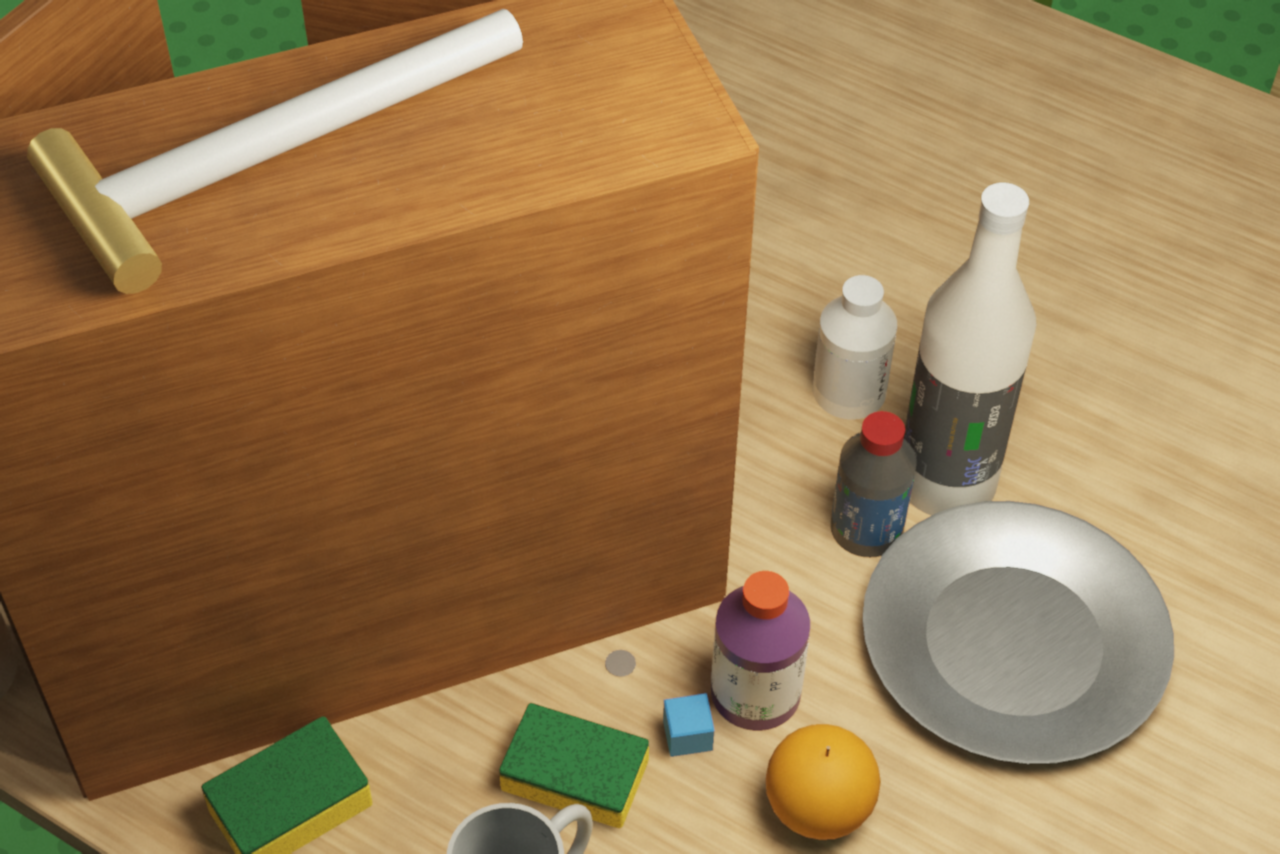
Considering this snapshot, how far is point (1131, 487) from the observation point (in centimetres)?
157.4

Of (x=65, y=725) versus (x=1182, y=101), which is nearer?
(x=65, y=725)

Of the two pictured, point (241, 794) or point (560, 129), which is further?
point (241, 794)

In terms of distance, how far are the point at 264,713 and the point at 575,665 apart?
0.724 ft

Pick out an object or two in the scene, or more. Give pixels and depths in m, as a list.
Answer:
- sponge (288, 792): 1.370 m

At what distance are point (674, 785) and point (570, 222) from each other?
454 mm

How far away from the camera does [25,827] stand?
2417mm

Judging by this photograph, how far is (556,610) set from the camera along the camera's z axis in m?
1.436

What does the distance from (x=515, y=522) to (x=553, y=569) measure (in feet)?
0.231

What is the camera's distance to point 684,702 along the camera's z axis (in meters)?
1.421

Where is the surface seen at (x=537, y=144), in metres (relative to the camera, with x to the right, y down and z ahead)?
(-0.057, -0.157, 1.156)

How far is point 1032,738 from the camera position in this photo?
1.425 metres

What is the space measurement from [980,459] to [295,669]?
0.508 metres

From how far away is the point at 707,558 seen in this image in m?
1.456

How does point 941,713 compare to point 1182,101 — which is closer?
point 941,713

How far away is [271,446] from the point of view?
3.912 feet

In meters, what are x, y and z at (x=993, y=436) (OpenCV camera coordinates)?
(0.252, 0.007, 1.482)

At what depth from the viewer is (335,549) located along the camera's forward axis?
50.77 inches
